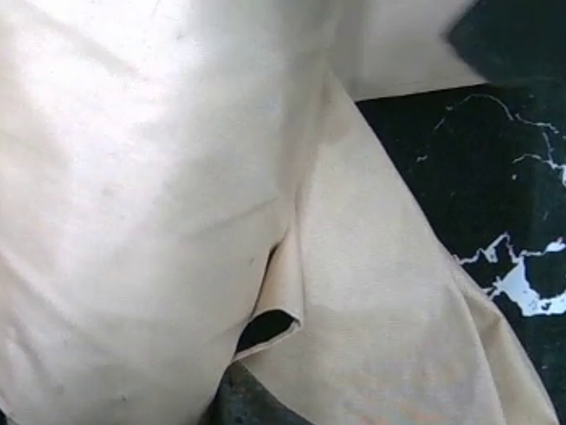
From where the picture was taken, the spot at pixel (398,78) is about 17.1 cm away.
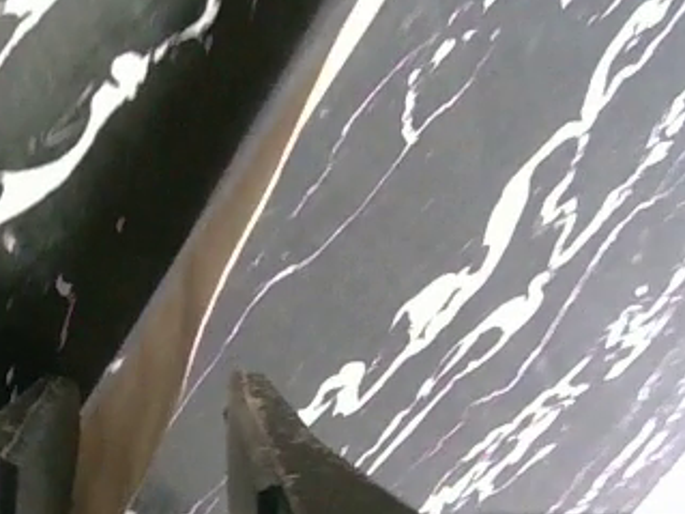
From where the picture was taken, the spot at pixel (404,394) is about 24.1 cm away.
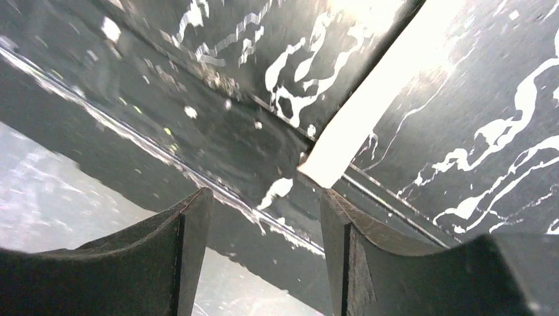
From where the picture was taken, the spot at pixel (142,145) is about 22.0 cm away.
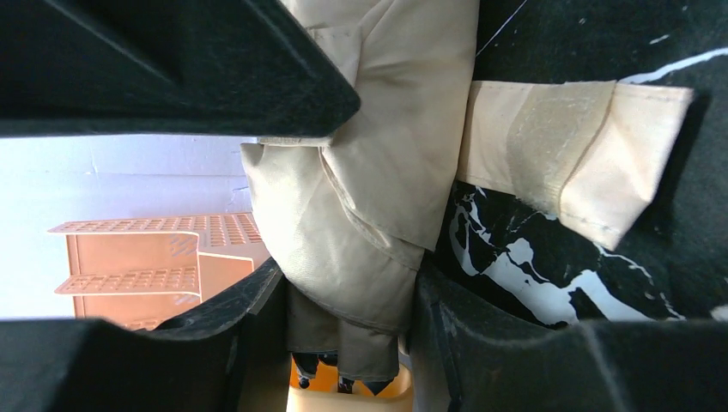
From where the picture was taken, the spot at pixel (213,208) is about 64.5 cm away.
